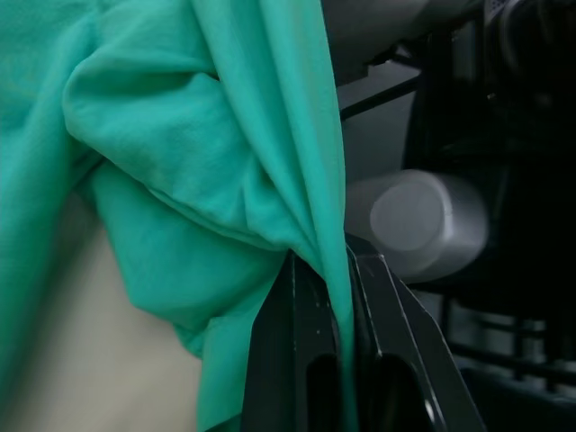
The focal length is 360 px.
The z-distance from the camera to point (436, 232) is 0.265 meters.
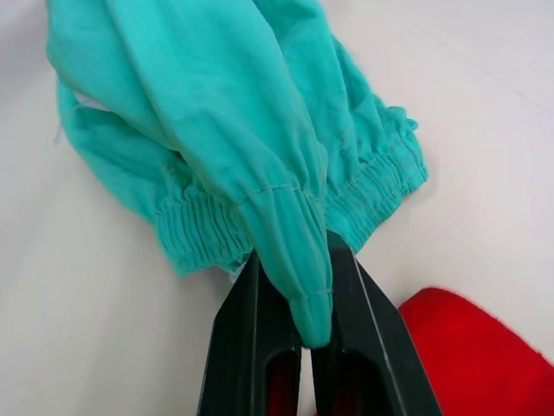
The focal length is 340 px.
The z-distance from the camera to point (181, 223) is 0.141 meters.
